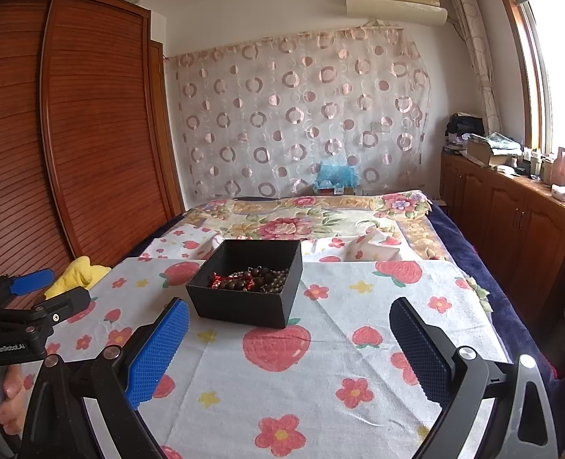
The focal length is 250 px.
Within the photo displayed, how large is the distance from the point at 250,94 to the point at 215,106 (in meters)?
0.347

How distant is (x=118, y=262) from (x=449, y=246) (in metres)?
1.473

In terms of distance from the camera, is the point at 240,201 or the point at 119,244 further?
the point at 240,201

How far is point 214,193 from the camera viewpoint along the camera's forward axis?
7.714 ft

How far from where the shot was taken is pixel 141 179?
3.828 ft

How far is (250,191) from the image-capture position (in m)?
2.284

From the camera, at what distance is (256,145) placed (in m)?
2.094

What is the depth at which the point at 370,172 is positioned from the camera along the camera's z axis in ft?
6.596

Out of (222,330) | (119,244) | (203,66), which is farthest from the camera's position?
(203,66)

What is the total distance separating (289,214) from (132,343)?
51.48 inches

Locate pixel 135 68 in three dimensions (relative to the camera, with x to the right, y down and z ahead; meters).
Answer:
(-0.814, -0.879, 0.966)

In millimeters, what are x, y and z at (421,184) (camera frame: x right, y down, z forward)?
(1233, -404, 1946)

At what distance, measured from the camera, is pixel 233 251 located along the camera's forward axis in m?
0.398

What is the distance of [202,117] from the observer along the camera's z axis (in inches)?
80.68

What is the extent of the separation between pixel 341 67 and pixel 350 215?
1.347 metres

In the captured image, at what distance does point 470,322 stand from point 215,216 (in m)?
1.319

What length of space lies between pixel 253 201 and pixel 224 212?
0.750 feet

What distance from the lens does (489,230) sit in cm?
116.0

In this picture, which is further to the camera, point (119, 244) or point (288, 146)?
point (288, 146)

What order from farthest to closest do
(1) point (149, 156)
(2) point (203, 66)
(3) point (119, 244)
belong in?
(2) point (203, 66) > (1) point (149, 156) > (3) point (119, 244)

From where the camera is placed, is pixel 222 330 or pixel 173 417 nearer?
pixel 173 417

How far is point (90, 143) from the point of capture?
78.7 centimetres

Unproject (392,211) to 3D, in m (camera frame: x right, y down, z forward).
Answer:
(0.585, -0.099, 1.238)
